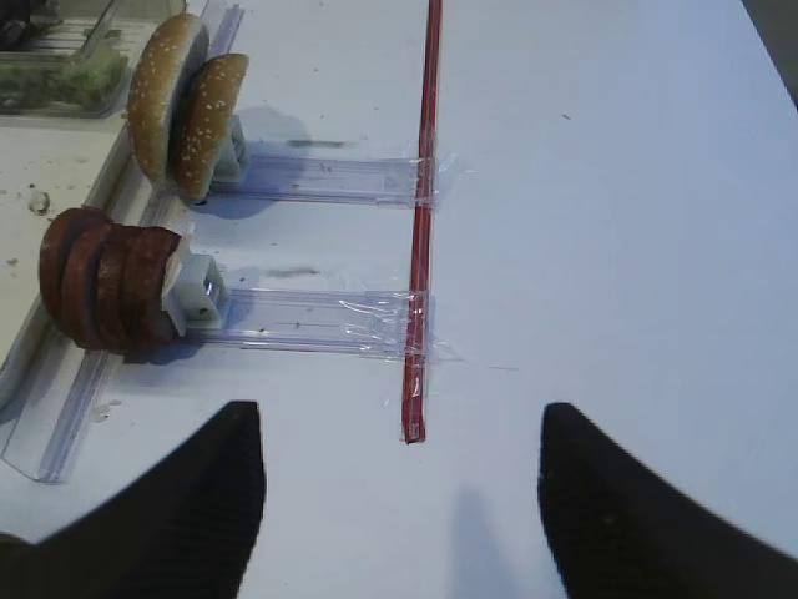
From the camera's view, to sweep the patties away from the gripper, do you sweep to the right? no
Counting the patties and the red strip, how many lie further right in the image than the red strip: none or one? none
